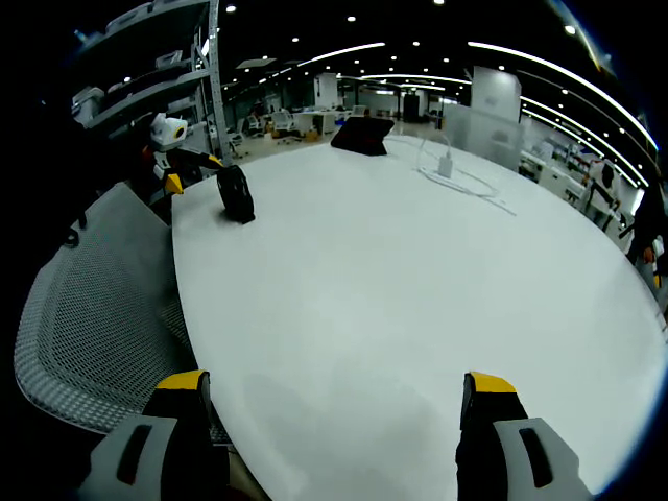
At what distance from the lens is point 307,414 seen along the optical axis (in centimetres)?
13.7

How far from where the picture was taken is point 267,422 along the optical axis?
0.427 ft

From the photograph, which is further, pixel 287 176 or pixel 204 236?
pixel 287 176

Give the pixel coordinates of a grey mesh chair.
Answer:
(100, 303)

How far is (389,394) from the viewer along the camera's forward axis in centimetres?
14.7

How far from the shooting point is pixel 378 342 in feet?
0.597

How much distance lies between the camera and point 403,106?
4.291 meters

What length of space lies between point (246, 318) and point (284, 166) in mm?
488

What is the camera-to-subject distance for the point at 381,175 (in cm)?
47.2

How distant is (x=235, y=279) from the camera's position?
0.244 metres

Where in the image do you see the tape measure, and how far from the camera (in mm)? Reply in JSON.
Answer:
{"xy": [235, 193], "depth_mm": 322}

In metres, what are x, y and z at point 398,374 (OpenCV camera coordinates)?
(0.050, 0.087, 0.159)

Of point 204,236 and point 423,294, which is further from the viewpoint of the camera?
point 204,236

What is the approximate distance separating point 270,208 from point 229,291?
192 millimetres

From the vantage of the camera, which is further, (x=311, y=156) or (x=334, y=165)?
(x=311, y=156)

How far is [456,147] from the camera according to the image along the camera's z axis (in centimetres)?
98.0

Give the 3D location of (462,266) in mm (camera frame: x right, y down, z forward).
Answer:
(160, 0, 248)

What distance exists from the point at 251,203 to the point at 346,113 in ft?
17.027

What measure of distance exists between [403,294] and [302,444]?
6.66 inches
